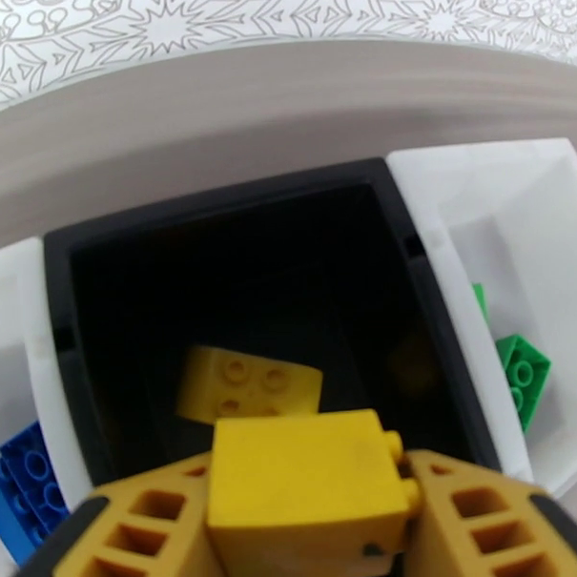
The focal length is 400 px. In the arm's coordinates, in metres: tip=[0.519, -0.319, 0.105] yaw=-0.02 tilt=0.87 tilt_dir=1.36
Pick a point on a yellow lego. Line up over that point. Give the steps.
Yellow lego: pixel (302, 496)
Going straight down, the gripper lands at: (319, 472)
Gap right in the picture ≈ -0.010 m
Gap up in the picture ≈ 0.000 m
Picture right, in the arm's axes = (cos(yaw), sin(yaw)) = (cos(-0.02), sin(-0.02)) = (1.000, -0.020)
Picture up, in the arm's axes = (-sin(yaw), cos(yaw)) = (0.020, 1.000)
Move = gap right · picture right + gap up · picture up = -0.010 · (1.000, -0.020) + 0.000 · (0.020, 1.000) = (-0.010, 0.000) m
New position = tip + move = (0.519, -0.319) + (-0.010, 0.000) = (0.509, -0.319) m
Length of the move = √((-0.010)² + 0.000²) = 0.010 m
Lined up before moving (within 0.02 m)? 0.010 < 0.02, so yes
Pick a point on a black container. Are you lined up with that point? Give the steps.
Black container: pixel (83, 286)
Going straight down, the gripper lands at: (319, 472)
Gap right in the picture ≈ -0.070 m
Gap up in the picture ≈ 0.049 m
Picture right, in the arm's axes = (cos(yaw), sin(yaw)) = (cos(-0.02), sin(-0.02)) = (1.000, -0.020)
Picture up, in the arm's axes = (-sin(yaw), cos(yaw)) = (0.020, 1.000)
Move = gap right · picture right + gap up · picture up = -0.070 · (1.000, -0.020) + 0.049 · (0.020, 1.000) = (-0.069, 0.050) m
New position = tip + move = (0.519, -0.319) + (-0.069, 0.050) = (0.450, -0.269) m
Length of the move = √((-0.069)² + 0.050²) = 0.085 m
Lined up (within 0.02 m)? 0.085 ≥ 0.02, so no
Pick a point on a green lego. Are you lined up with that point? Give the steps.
Green lego: pixel (520, 378)
Going straight down, the gripper lands at: (319, 472)
Gap right in the picture ≈ 0.128 m
Gap up in the picture ≈ 0.030 m
Picture right, in the arm's axes = (cos(yaw), sin(yaw)) = (cos(-0.02), sin(-0.02)) = (1.000, -0.020)
Picture up, in the arm's axes = (-sin(yaw), cos(yaw)) = (0.020, 1.000)
Move = gap right · picture right + gap up · picture up = 0.128 · (1.000, -0.020) + 0.030 · (0.020, 1.000) = (0.129, 0.027) m
New position = tip + move = (0.519, -0.319) + (0.129, 0.027) = (0.648, -0.292) m
Length of the move = √(0.129² + 0.027²) = 0.132 m
Lined up (within 0.02 m)? 0.132 ≥ 0.02, so no
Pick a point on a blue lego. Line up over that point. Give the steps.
Blue lego: pixel (10, 477)
Going straight down, the gripper lands at: (319, 472)
Gap right in the picture ≈ -0.121 m
Gap up in the picture ≈ -0.027 m
Picture right, in the arm's axes = (cos(yaw), sin(yaw)) = (cos(-0.02), sin(-0.02)) = (1.000, -0.020)
Picture up, in the arm's axes = (-sin(yaw), cos(yaw)) = (0.020, 1.000)
Move = gap right · picture right + gap up · picture up = -0.121 · (1.000, -0.020) + (-0.027) · (0.020, 1.000) = (-0.122, -0.025) m
New position = tip + move = (0.519, -0.319) + (-0.122, -0.025) = (0.397, -0.344) m
Length of the move = √((-0.122)² + (-0.025)²) = 0.125 m
Lined up before moving (within 0.02 m)? 0.125 ≥ 0.02, so no
